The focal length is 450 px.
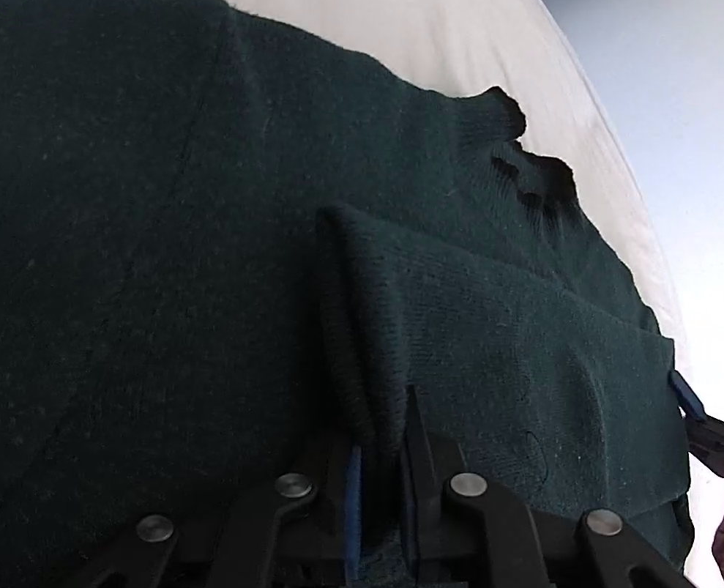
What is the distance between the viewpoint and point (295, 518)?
6.9 centimetres

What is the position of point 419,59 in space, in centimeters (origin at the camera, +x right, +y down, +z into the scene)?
(3.0, -12.3, 21.2)

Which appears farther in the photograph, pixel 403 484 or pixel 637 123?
pixel 637 123

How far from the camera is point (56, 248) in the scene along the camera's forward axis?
7.3 cm

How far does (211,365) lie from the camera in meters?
0.091

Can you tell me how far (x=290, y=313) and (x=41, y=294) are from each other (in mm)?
58

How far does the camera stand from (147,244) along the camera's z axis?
0.285 ft

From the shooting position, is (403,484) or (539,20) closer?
(403,484)

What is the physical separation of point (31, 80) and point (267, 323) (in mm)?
81

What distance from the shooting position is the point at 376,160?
143mm

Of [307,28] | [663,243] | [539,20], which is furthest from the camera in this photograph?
[663,243]

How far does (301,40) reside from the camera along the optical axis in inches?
5.24

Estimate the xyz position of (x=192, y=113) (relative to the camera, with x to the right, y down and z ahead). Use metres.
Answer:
(-0.042, -0.044, 0.098)

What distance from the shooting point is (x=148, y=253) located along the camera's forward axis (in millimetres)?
87

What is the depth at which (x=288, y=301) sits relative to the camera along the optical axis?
10.7cm

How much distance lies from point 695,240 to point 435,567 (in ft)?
4.878

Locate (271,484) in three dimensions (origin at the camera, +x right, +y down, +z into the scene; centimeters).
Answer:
(-1.6, 3.4, 7.3)

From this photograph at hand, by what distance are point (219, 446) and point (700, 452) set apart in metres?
0.442

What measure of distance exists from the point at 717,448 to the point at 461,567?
41.6 centimetres

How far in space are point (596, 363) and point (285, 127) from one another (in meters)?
0.174

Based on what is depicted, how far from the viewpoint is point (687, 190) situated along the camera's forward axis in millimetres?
1141

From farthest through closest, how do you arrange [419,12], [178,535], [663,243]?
[663,243] > [419,12] > [178,535]
